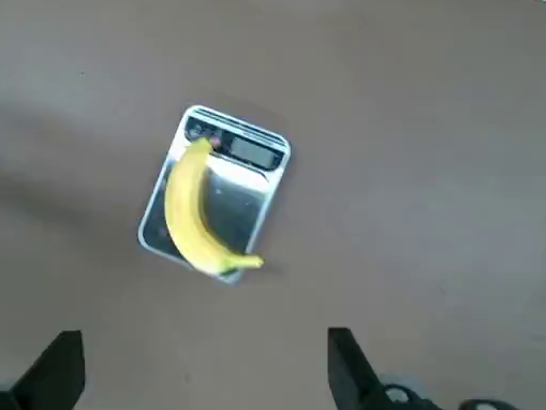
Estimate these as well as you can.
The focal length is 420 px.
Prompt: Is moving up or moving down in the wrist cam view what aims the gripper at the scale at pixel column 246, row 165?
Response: Up.

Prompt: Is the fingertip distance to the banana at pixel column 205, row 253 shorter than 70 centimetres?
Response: Yep.

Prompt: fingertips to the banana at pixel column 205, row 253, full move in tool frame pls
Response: Left by 2.5 centimetres, then down by 6.8 centimetres, then forward by 34.6 centimetres.

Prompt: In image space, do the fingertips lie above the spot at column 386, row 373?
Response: Yep.

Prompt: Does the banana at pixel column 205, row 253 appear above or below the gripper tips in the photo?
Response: Above.

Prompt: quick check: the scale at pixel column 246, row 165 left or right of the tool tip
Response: Right.

